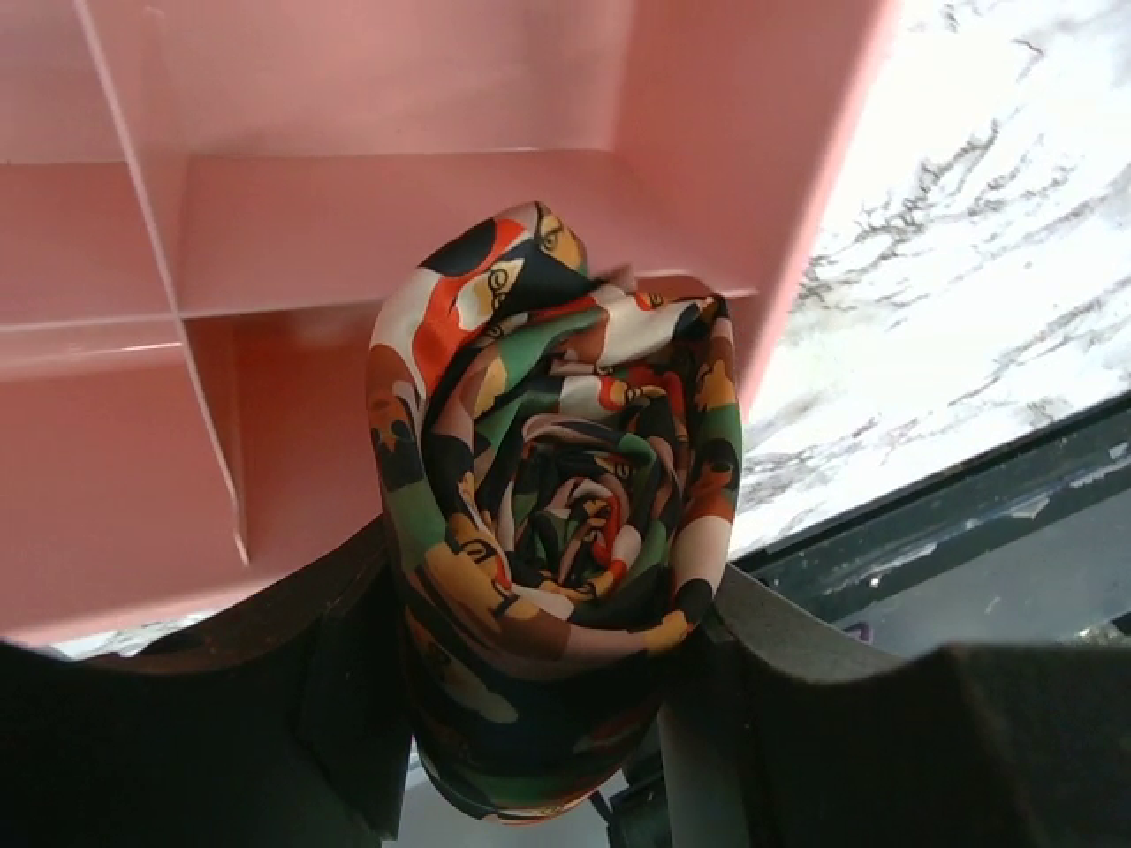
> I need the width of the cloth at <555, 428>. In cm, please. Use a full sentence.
In reality, the cloth at <555, 428> is 4.8 cm wide.
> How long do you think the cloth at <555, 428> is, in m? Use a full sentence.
The estimated length of the cloth at <555, 428> is 0.088 m.
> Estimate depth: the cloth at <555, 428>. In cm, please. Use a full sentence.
Seen from the camera, the cloth at <555, 428> lies at a depth of 10.9 cm.
